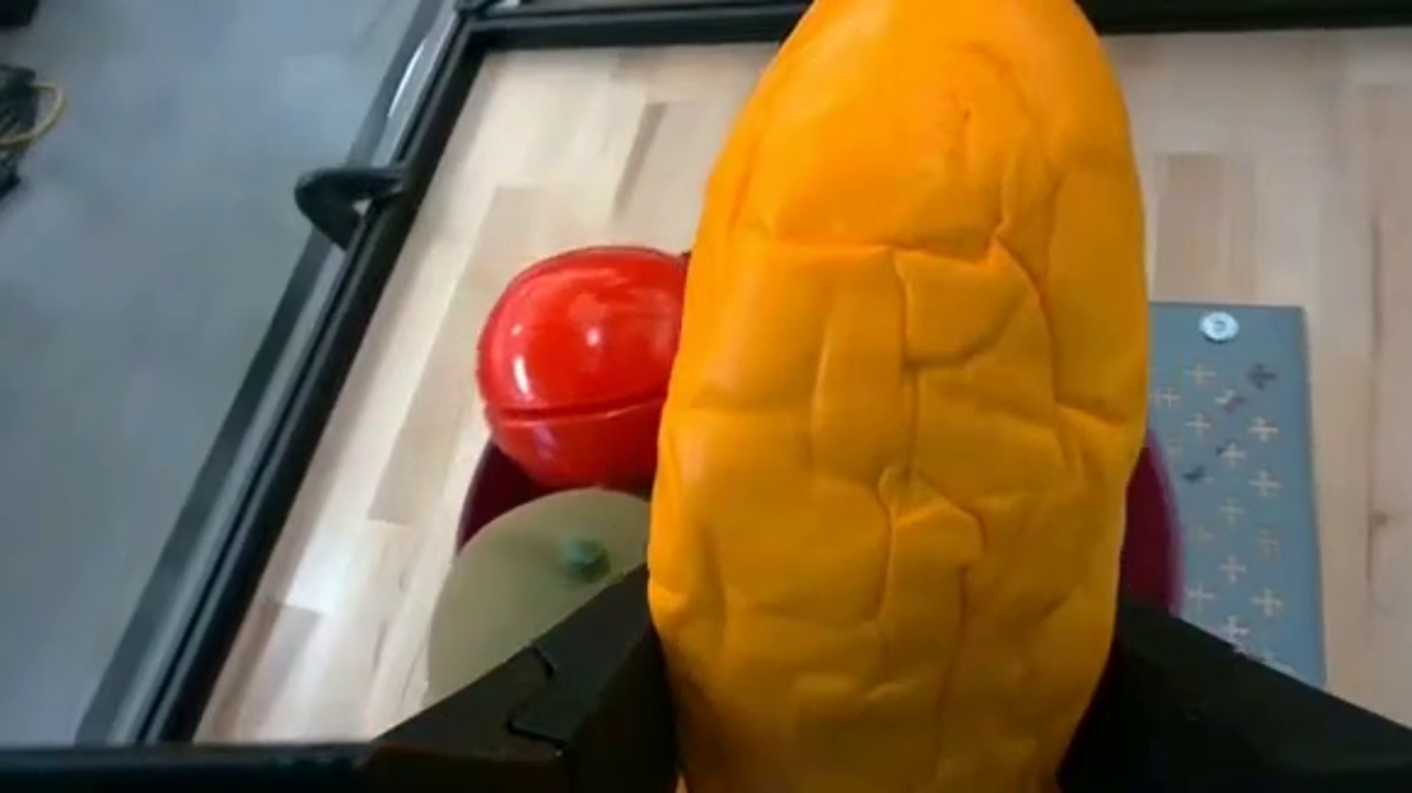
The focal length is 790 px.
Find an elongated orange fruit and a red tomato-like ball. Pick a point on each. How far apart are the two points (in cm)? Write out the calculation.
Elongated orange fruit: pixel (906, 409), depth ≈ 7.0 cm
Red tomato-like ball: pixel (575, 351), depth ≈ 15.6 cm
Offset in the image plane ≈ 5.4 cm
Depth offset = 15.6 - 7.0 = 8.6 cm
Distance = √(offset in the image plane² + depth offset²) = √(5.4² + 8.6²) = 10.2 cm
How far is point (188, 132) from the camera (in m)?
2.138
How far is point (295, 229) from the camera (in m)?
1.908
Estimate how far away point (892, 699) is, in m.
0.075
